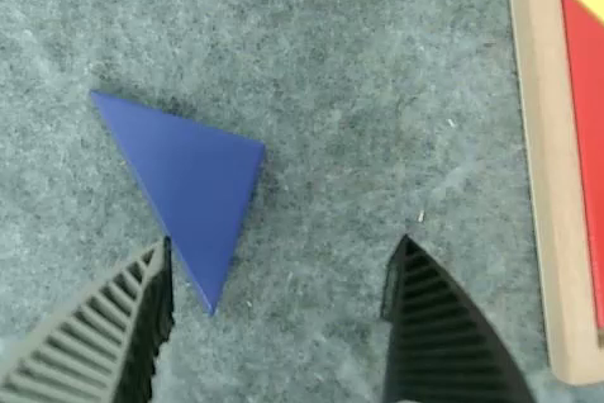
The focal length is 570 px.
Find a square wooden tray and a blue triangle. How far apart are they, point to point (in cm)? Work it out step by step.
Square wooden tray: pixel (537, 129), depth ≈ 16.6 cm
Blue triangle: pixel (189, 181), depth ≈ 14.9 cm
Offset in the image plane ≈ 10.1 cm
Depth offset = 16.6 - 14.9 = 1.7 cm
Straight-line distance = sqrt(offset in the image plane^2 + depth offset^2) = sqrt(10.1^2 + 1.7^2) = 10.2 cm
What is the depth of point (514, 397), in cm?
8.1
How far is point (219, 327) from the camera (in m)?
0.160
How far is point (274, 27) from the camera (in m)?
0.162
